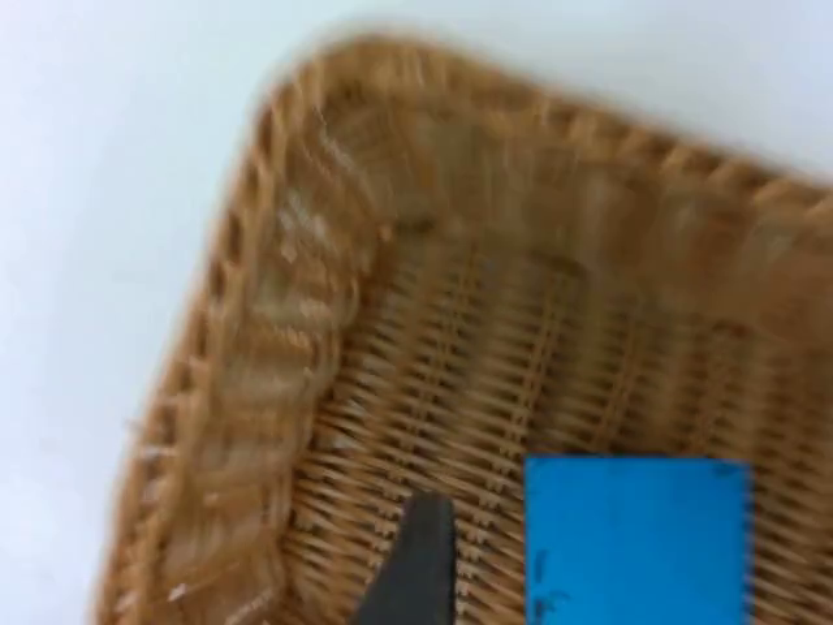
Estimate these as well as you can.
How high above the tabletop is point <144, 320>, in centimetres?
Its height is 0.0 centimeters.
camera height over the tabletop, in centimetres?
The camera is at 27.0 centimeters.
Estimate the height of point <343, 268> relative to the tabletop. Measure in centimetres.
It's 2.4 centimeters up.
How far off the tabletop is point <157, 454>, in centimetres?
Its height is 5.9 centimeters.
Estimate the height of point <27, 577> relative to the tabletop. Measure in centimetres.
Its height is 0.0 centimeters.
